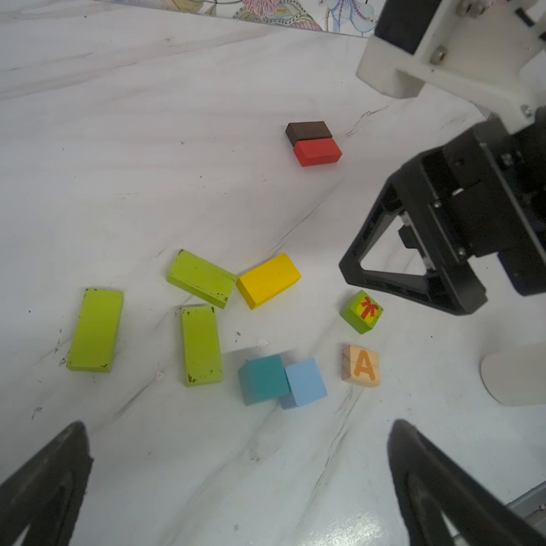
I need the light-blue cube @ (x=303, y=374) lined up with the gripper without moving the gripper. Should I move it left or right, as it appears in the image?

left

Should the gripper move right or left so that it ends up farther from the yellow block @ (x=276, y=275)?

left

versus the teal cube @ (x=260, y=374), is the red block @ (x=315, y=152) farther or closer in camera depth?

farther

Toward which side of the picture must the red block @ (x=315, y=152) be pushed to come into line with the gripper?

left

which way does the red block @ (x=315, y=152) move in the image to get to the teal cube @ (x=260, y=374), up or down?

down

